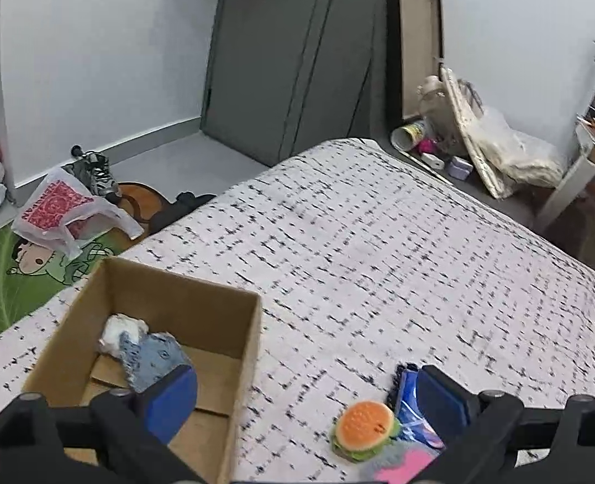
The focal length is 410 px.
For this image, determine the depth of point 43,236.
A) 158.1 cm B) 100.3 cm
=> B
Point 585,326 and point 480,175: which is further from the camera?
A) point 585,326 B) point 480,175
=> B
So how far away from us is point 342,244 in this picture?
A) 56.9 cm B) 38.7 cm
=> A
Give me the direct distance from point 552,99 to point 480,175.
A) 41.0 cm B) 22.9 cm
=> A
Give me the difference in range between point 143,194 and point 421,114, the first being farther.
A) 16.9 cm B) 31.6 cm
=> B
